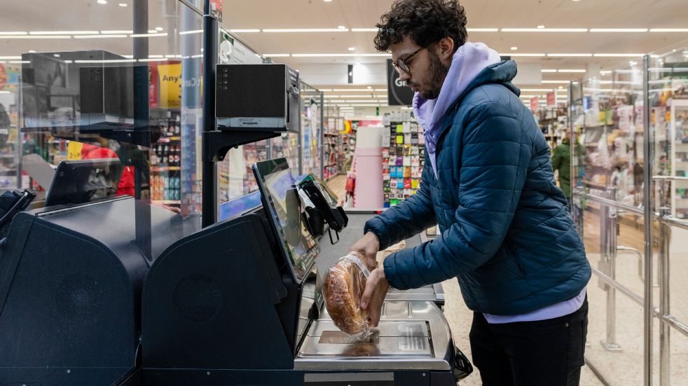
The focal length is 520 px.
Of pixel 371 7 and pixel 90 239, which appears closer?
pixel 90 239

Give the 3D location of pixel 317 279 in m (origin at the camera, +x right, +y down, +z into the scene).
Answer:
(-0.08, 0.27, 1.61)

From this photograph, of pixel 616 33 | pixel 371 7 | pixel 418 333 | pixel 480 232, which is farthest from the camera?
pixel 616 33

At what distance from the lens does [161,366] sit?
1.28 metres

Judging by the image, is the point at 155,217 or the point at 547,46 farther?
the point at 547,46

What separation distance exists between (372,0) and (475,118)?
27.5ft

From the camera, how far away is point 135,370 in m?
1.27

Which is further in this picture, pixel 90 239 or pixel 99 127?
pixel 99 127

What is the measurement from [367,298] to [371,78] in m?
15.3

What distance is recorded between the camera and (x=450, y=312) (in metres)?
4.77

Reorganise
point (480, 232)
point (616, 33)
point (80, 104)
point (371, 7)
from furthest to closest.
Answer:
1. point (616, 33)
2. point (371, 7)
3. point (80, 104)
4. point (480, 232)

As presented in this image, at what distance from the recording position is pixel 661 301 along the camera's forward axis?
2.85 metres

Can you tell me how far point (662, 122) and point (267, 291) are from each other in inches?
105

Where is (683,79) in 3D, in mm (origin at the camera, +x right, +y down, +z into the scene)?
(1838, -615, 2818)

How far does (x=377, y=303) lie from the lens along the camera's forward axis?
1.31 metres

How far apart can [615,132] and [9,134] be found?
436 centimetres

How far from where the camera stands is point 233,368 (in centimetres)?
128

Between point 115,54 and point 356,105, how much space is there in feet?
95.7

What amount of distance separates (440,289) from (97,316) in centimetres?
110

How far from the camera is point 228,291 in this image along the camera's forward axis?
1.27 meters

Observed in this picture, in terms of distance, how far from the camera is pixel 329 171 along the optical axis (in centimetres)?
2034

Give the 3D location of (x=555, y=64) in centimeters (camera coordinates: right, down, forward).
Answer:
(647, -392, 1590)

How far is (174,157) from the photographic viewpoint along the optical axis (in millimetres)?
2531
